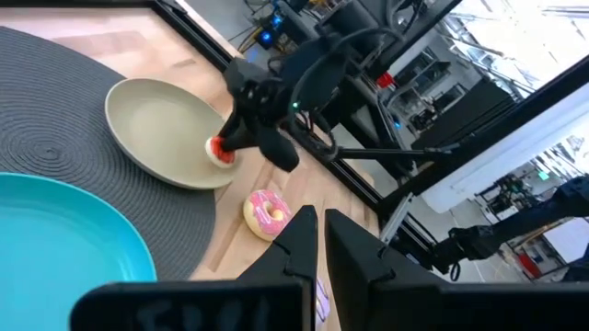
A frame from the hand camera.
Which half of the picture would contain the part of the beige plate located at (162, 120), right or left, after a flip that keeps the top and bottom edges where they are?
right

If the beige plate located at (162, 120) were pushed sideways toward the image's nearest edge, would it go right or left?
left

